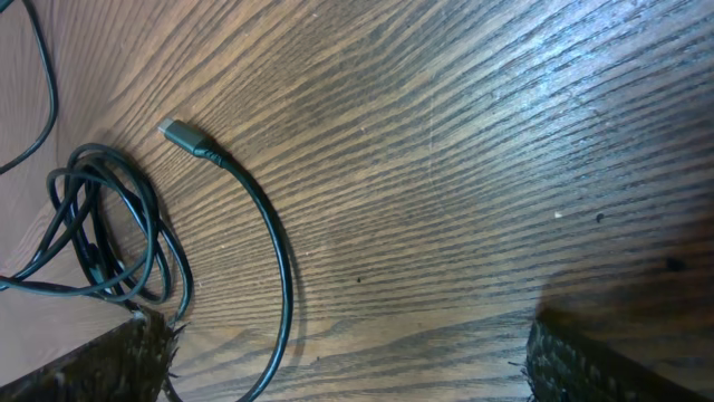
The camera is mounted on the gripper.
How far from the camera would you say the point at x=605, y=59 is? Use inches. approximately 3.2 inches
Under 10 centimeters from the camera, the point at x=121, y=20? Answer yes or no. no
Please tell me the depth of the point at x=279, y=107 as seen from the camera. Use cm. approximately 14.4 centimeters
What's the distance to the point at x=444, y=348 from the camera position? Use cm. approximately 12.3 centimeters
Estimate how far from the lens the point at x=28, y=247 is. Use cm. approximately 49.3 centimeters
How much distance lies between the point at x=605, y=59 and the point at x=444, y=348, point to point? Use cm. approximately 9.6 centimeters
